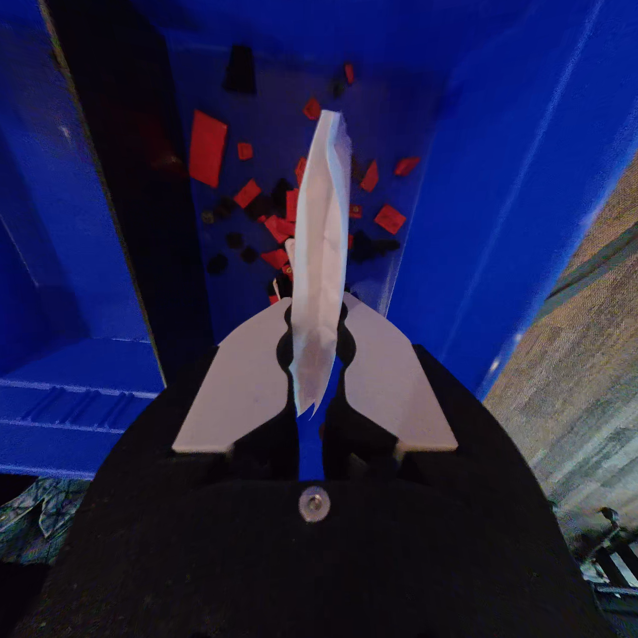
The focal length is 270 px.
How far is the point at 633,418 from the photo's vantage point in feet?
4.106

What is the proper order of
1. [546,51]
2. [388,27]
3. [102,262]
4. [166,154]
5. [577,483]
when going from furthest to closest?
1. [577,483]
2. [102,262]
3. [166,154]
4. [388,27]
5. [546,51]

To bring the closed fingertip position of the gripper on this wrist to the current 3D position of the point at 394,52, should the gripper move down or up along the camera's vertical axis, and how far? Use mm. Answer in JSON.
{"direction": "up", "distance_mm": 105}

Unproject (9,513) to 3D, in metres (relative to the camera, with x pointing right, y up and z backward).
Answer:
(-0.432, -0.271, -0.373)

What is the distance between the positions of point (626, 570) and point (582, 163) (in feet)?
11.177

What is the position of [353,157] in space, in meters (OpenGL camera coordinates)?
(0.019, 0.089, -0.147)

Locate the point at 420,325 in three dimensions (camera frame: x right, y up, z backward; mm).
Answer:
(56, -4, -148)

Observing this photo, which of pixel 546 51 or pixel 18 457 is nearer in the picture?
pixel 546 51

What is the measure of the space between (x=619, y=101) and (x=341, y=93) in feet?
0.371

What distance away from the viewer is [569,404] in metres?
1.221

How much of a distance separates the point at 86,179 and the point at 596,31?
22.5 centimetres

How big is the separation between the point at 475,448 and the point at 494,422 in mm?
10

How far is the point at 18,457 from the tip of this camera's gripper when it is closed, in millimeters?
186

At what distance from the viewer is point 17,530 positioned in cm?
39.5

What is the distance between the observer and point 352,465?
132 millimetres

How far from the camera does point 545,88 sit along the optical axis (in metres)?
0.077

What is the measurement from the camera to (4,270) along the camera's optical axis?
0.177 meters

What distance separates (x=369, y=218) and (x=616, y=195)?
1.068m

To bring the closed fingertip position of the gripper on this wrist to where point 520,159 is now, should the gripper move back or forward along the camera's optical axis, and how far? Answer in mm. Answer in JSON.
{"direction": "back", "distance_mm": 59}

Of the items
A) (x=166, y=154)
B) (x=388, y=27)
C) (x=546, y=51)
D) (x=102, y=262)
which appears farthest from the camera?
(x=102, y=262)

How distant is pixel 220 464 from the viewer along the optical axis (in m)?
0.062

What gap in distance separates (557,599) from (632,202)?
3.970 ft

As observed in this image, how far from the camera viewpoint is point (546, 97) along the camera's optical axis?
0.251 ft

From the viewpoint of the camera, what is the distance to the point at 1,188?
16.2 cm

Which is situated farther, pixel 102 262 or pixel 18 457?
pixel 102 262

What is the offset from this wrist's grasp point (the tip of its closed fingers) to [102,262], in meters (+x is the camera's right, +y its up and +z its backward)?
(-0.150, 0.029, -0.042)
